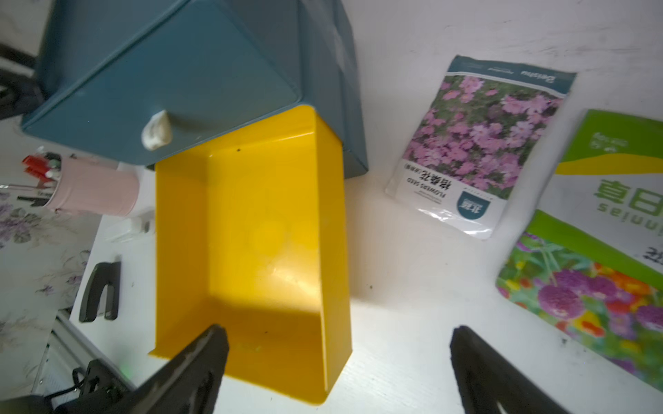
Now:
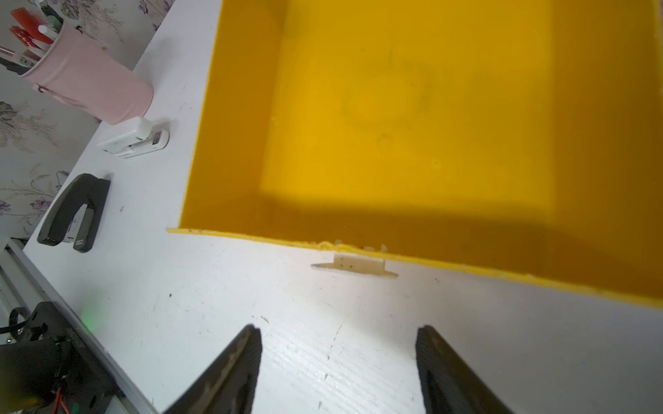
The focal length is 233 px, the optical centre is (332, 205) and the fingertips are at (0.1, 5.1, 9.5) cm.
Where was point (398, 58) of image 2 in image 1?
[271, 210]
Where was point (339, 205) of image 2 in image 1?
[251, 309]
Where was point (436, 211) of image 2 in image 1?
[296, 314]
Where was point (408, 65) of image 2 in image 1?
[276, 216]
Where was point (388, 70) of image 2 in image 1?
[266, 217]
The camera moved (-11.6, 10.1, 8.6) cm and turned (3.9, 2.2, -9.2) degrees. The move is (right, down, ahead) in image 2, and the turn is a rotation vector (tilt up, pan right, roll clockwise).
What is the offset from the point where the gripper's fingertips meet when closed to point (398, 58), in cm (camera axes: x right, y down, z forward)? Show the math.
Match in image 1: (271, 210)
Lens distortion: small
With the camera's turn undone = (271, 210) rotated by (-3.9, -2.2, 9.2) degrees = (260, 215)
Disparity in y = 215 - 58 = 157 px
Pixels from centre = 215 - 205 = 10 px
Depth = (focal length * move down - pixels from centre * move ahead) / disparity = (233 * 10.1 - 10 * 8.6) / 157 = (2353.3 - 86) / 157 = 2267.3 / 157 = 14.4 cm
Right of the camera ~ 4.1 cm
Down from the camera ~ -8.5 cm
Offset = (right, down, depth) - fingertips = (4.1, -8.5, 14.4) - (0.1, 5.1, 9.5) = (4.0, -13.6, 4.9) cm
If I closed now, would that point be between the fingertips? no
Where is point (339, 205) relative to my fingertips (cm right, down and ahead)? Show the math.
Match in image 1: (251, 309)
Lens distortion: small
With the camera's turn undone = (251, 309) rotated by (-3.9, -2.2, 9.2) degrees = (220, 314)
Disparity in x = 220 - 339 = -119 px
Pixels from centre = 220 - 332 = -112 px
Depth = (focal length * move right - pixels from centre * move ahead) / disparity = (233 * (-11.6) - (-112) * 8.6) / (-119) = (-2702.8 - (-963.2)) / (-119) = -1739.6 / (-119) = 14.6 cm
Right of the camera = (x - centre x) * depth / focal length = (339 - 332) * 14.6 / 233 = 0.4 cm
Down from the camera = (y - centre y) * depth / focal length = (205 - 205) * 14.6 / 233 = 0.0 cm
Offset = (right, down, depth) - fingertips = (0.4, 0.0, 14.6) - (0.1, 5.1, 9.5) = (0.3, -5.1, 5.1) cm
If I closed now, would that point be between the fingertips? no
